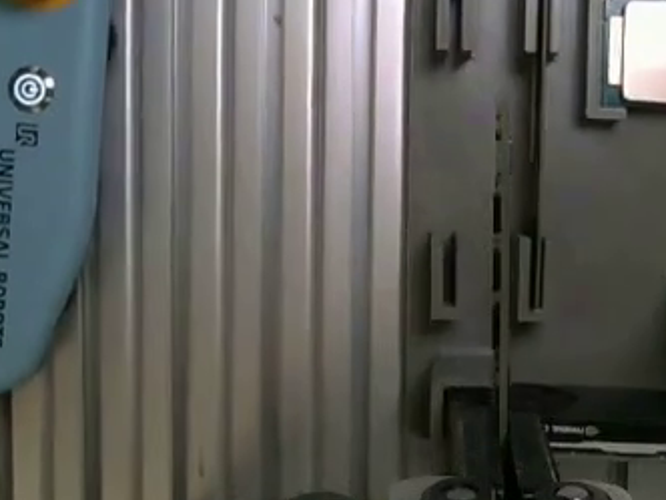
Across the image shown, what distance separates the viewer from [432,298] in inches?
12.85

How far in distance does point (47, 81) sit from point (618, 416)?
0.823ft

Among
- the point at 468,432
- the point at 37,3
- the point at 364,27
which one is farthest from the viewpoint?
the point at 364,27

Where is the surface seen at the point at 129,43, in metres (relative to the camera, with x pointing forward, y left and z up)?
(0.358, 0.089, 0.092)

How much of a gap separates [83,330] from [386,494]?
0.156 meters

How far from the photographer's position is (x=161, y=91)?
0.358 metres

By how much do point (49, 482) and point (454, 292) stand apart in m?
0.205

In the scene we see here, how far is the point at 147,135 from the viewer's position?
1.181ft

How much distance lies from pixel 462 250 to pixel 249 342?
10.4 centimetres

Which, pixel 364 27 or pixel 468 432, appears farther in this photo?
pixel 364 27

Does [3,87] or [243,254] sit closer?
[3,87]

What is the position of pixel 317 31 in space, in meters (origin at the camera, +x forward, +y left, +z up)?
(0.353, 0.006, 0.098)

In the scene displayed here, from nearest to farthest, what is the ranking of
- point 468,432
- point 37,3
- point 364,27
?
1. point 468,432
2. point 37,3
3. point 364,27

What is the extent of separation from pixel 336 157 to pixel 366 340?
3.28 inches

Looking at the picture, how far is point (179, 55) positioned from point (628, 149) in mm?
204

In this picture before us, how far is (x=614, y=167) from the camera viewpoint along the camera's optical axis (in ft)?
1.091

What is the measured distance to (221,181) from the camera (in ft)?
1.183

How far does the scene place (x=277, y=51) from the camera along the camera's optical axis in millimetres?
357

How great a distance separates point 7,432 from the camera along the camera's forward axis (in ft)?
1.252

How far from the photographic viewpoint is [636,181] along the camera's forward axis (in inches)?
13.08

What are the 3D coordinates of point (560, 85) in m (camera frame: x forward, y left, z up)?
(0.332, -0.099, 0.071)

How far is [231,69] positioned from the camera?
0.356m

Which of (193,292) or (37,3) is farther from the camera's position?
(193,292)
